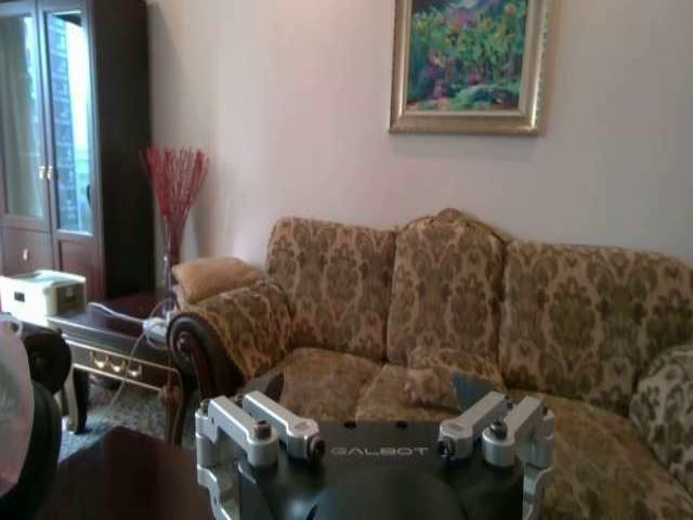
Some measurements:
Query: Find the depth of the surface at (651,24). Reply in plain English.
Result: Looking through the camera, the surface at (651,24) is about 1680 mm away.
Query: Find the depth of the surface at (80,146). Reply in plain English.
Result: Looking through the camera, the surface at (80,146) is about 2338 mm away.
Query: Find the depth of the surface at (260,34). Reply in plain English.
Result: Looking through the camera, the surface at (260,34) is about 2271 mm away.
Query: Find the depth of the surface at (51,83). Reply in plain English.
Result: Looking through the camera, the surface at (51,83) is about 2296 mm away.
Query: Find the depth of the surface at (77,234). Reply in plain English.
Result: Looking through the camera, the surface at (77,234) is about 2340 mm away.
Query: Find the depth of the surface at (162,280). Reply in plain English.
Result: Looking through the camera, the surface at (162,280) is about 2699 mm away.
